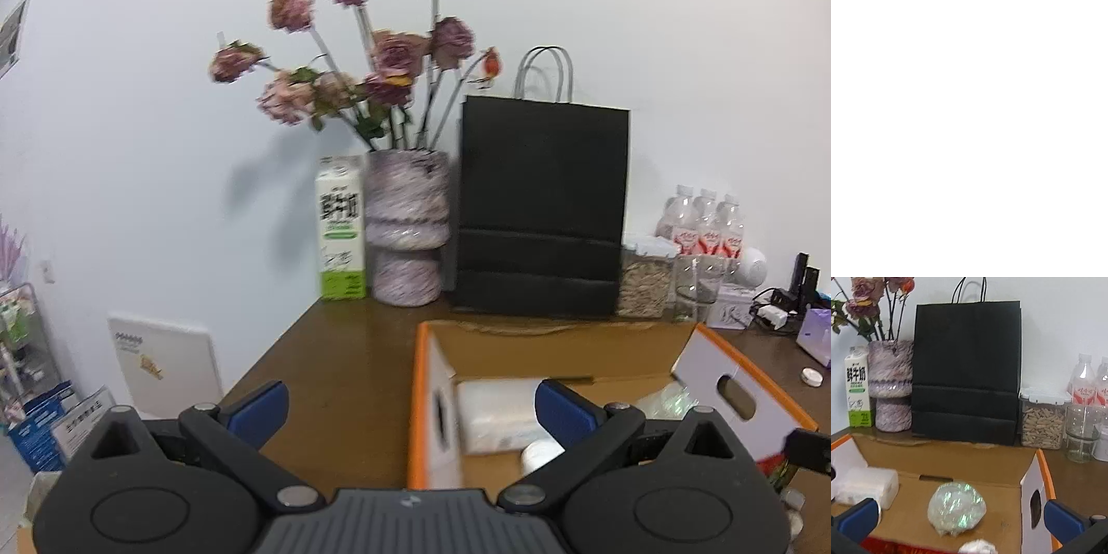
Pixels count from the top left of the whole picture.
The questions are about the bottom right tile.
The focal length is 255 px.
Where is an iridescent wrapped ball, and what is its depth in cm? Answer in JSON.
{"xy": [957, 509], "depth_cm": 27.6}
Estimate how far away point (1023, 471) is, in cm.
40.1
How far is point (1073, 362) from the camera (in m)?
0.586
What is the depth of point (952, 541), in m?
0.294
